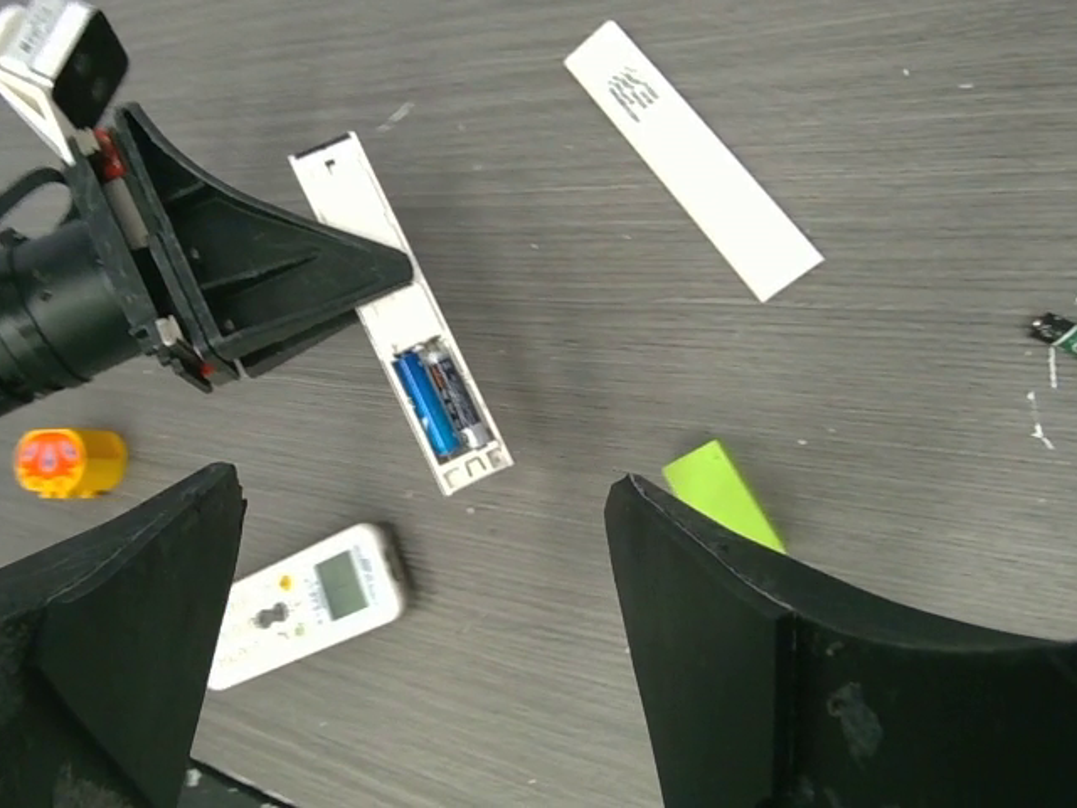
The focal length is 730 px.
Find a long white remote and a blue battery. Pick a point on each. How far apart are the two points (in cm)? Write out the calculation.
Long white remote: pixel (330, 593), depth ≈ 35.8 cm
Blue battery: pixel (414, 379), depth ≈ 28.5 cm
Offset across the image ≈ 11.1 cm
Depth offset = 35.8 - 28.5 = 7.3 cm
Straight-line distance = √(offset across the image² + depth offset²) = √(11.1² + 7.3²) = 13.3 cm
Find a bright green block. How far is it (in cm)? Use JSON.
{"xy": [702, 475], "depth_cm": 28.5}
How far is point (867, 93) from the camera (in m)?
0.29
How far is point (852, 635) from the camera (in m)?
0.07
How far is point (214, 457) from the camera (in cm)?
43.1
